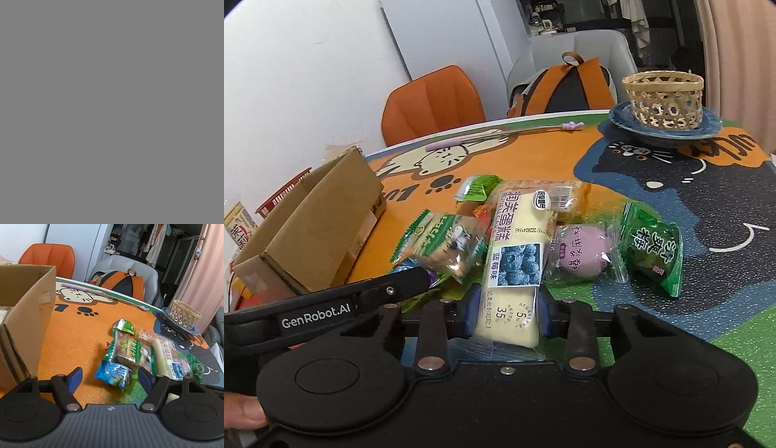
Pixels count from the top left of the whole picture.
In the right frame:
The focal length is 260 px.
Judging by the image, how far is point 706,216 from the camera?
0.565 ft

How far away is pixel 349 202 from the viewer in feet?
0.839

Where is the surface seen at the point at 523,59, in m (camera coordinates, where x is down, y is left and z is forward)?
(-0.598, -0.056, 0.775)

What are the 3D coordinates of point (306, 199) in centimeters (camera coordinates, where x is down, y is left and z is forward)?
(-2.8, 20.7, 20.5)

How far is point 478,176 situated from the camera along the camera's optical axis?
0.273m

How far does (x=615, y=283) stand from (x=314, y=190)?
29.2cm

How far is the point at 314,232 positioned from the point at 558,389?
26.7cm

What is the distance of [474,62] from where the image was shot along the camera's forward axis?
96.0cm

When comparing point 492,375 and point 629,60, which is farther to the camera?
point 629,60

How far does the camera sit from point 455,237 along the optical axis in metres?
0.186

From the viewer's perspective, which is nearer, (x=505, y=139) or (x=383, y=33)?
(x=505, y=139)

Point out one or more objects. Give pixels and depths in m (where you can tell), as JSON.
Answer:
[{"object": "green plum bag", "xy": [653, 248], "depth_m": 0.138}, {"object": "green-white cracker pack", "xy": [445, 245], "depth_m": 0.183}, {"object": "purple round snack", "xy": [582, 256], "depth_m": 0.162}, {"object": "blue plate", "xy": [672, 136], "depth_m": 0.224}, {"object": "red basket", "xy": [283, 191]}, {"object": "long white blueberry cake pack", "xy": [514, 255], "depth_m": 0.142}]

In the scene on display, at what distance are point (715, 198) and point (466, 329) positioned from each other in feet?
0.783

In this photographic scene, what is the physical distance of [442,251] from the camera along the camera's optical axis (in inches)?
7.14

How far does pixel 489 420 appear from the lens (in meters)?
0.040

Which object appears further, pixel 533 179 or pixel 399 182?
pixel 399 182

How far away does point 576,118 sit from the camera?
1.322 ft

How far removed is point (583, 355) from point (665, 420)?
0.099 feet
